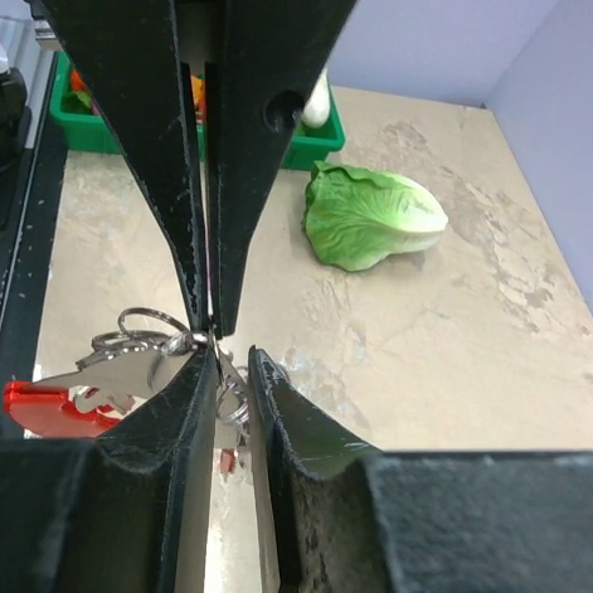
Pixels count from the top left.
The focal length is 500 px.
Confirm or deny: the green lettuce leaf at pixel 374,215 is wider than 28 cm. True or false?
false

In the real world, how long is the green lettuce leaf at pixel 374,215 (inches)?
roughly 6.6 in

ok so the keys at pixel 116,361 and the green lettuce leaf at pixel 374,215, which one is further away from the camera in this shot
the green lettuce leaf

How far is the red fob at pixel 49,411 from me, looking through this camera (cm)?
roughly 17.6 cm

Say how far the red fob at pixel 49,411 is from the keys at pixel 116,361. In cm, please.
roughly 3.9 cm

